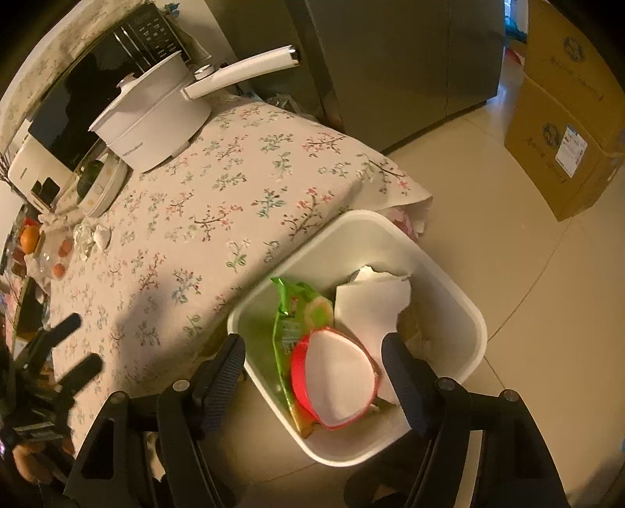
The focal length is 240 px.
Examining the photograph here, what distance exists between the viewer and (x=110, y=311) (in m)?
0.270

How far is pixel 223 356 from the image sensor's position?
0.307 feet

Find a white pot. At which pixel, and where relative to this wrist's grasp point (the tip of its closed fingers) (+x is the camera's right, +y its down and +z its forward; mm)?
(156,122), offset (-272, -300, 157)

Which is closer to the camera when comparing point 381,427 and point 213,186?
point 381,427

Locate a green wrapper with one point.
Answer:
[288,329]

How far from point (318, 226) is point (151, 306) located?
0.725 ft

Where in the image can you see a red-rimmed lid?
(336, 378)

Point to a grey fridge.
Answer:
[391,58]

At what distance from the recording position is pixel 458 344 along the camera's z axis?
231 mm

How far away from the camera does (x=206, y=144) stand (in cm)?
34.6

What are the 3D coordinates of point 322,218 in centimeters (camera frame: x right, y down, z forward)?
(0.9, -5.8, 24.4)

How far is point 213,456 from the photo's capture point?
1.472 ft

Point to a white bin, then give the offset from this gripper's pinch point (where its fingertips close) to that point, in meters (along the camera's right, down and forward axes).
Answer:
(449, 281), offset (0.139, -0.030, 0.091)

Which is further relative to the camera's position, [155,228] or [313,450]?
[155,228]

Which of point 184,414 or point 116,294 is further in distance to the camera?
point 116,294

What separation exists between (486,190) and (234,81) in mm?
657

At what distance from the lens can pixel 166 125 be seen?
0.306 m

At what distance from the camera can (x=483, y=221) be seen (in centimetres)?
49.0

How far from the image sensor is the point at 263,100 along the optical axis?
671mm

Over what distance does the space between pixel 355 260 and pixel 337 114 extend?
13.06 inches

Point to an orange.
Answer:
(29, 238)

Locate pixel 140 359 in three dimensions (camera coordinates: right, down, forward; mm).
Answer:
(-210, 102, 222)

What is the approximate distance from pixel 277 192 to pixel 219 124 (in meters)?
0.262
